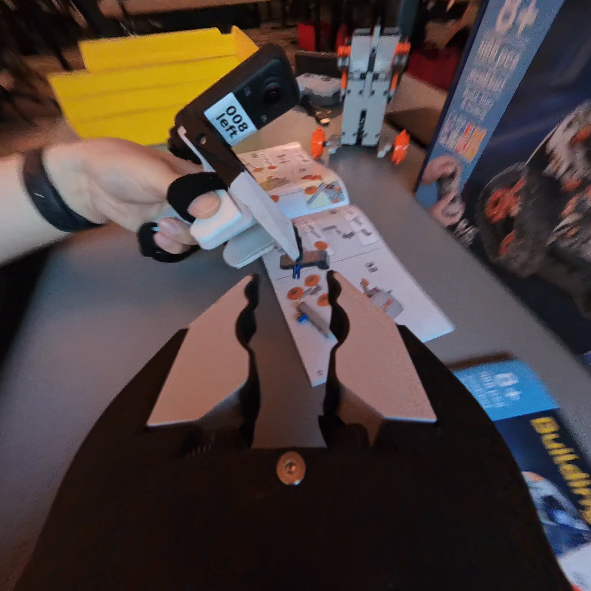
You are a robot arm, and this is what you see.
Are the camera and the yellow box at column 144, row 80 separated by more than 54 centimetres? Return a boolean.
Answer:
false
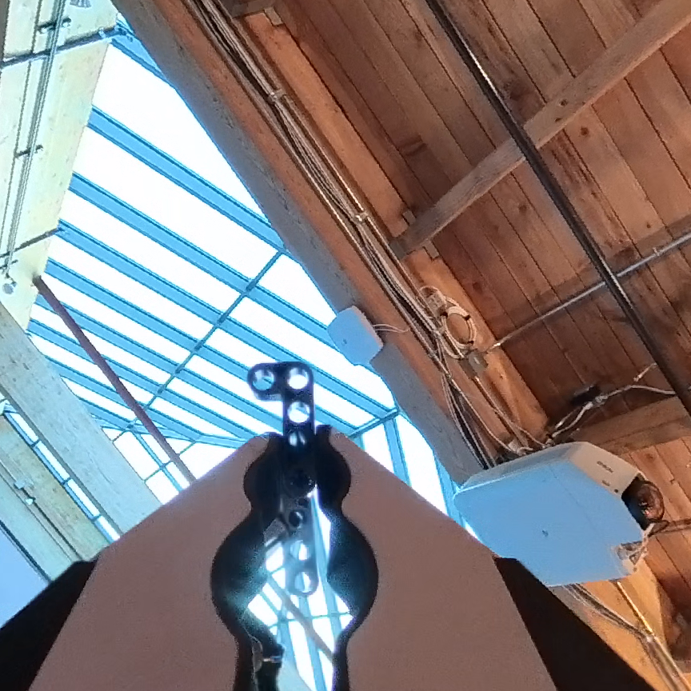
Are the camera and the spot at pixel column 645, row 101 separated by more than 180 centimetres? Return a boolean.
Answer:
true
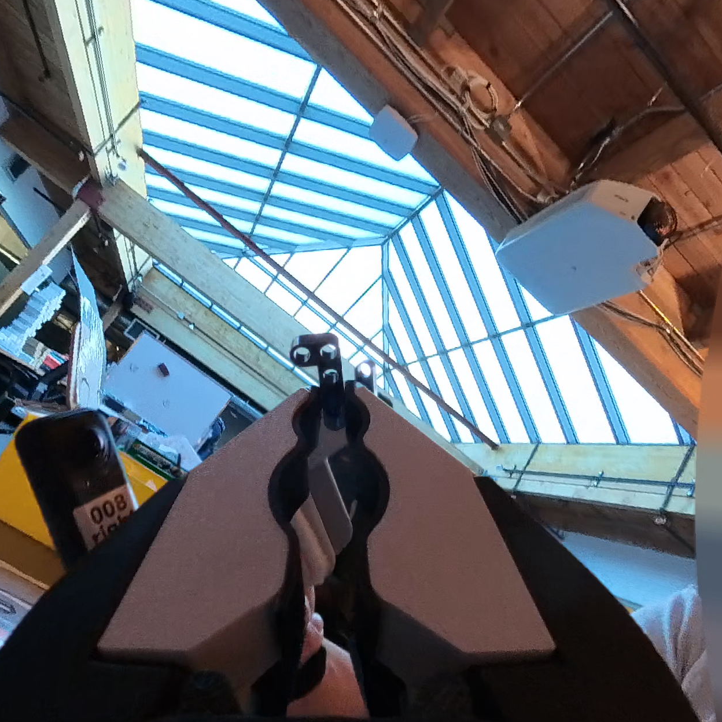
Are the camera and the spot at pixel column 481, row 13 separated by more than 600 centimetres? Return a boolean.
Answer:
false
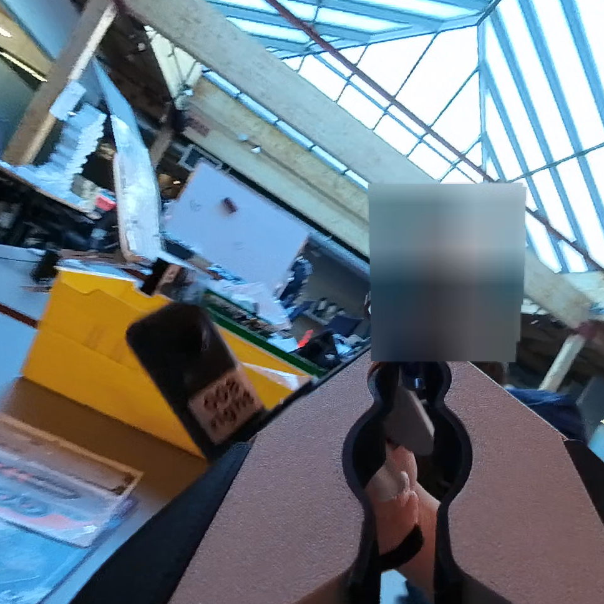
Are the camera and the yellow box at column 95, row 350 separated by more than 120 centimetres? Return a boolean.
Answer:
false
